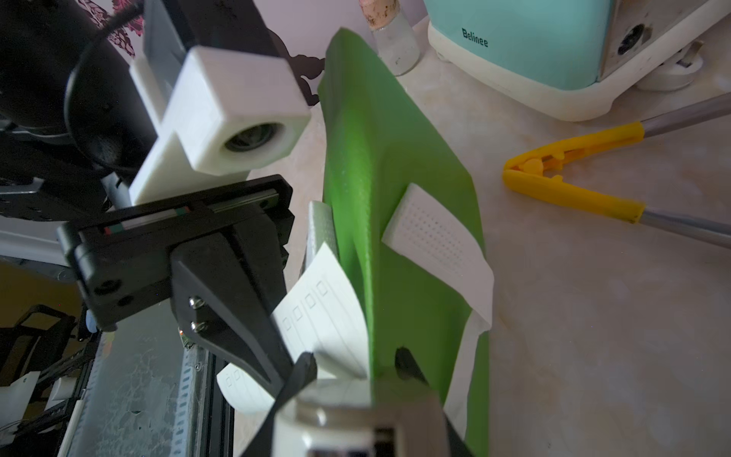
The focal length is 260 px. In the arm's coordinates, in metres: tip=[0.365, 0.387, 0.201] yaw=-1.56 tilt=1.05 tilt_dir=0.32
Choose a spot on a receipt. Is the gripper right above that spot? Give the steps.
Receipt: at (320, 317)
Going straight down, the gripper lands at: (358, 367)
Offset right in the picture: about -0.008 m
Offset up in the picture: about 0.014 m
Picture right, in the arm's axes = (cos(yaw), sin(yaw)) = (cos(-1.56), sin(-1.56)) = (0.011, -1.000)
Picture up, in the arm's axes = (-sin(yaw), cos(yaw)) = (1.000, 0.011)
Move = offset right * picture right + offset up * picture up = -0.008 * (0.011, -1.000) + 0.014 * (1.000, 0.011) = (0.014, 0.008) m
Target = tip + move = (0.365, 0.387) + (0.014, 0.008) = (0.379, 0.395) m
Length of the move = sqrt(0.014^2 + 0.008^2) = 0.016 m
Lined up (within 0.02 m)? 0.016 < 0.02, so yes
